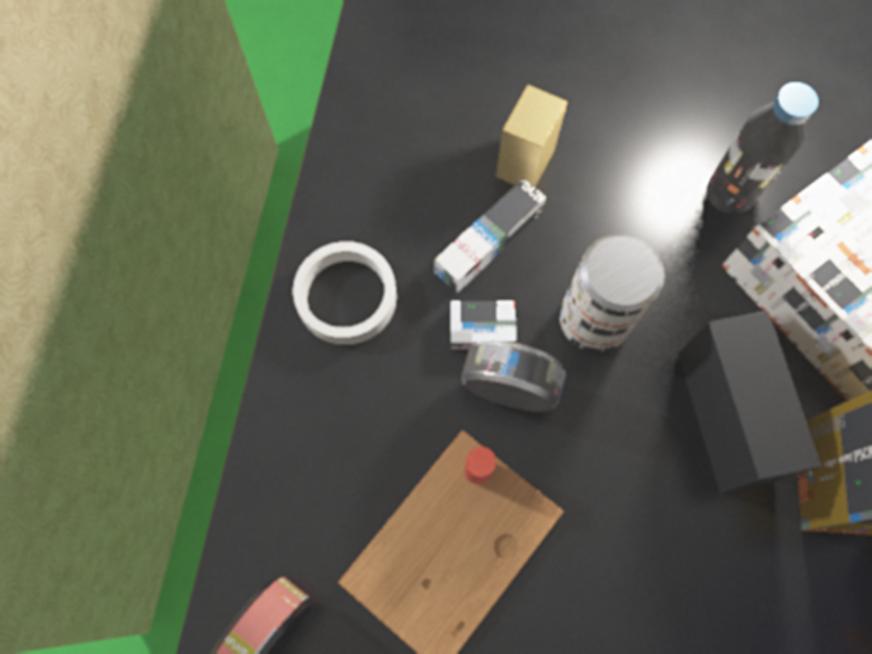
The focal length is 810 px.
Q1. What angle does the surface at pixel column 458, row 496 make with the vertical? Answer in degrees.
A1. 90

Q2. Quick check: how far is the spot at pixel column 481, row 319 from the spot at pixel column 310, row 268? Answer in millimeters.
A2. 164

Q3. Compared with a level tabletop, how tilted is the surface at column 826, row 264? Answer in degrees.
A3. 0

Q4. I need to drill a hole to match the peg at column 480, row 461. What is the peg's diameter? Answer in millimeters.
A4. 24

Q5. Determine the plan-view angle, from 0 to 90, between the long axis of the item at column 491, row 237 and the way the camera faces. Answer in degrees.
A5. 45

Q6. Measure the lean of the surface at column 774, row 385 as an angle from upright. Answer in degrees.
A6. 90

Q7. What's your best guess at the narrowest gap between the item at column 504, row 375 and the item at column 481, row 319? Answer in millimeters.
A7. 11

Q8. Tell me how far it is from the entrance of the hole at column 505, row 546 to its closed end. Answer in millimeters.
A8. 4

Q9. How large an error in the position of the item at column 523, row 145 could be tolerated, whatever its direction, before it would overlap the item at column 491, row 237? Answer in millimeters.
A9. 7

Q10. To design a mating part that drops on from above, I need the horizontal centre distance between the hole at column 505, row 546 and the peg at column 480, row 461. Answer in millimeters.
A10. 68

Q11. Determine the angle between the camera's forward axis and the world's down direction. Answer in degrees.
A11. 18

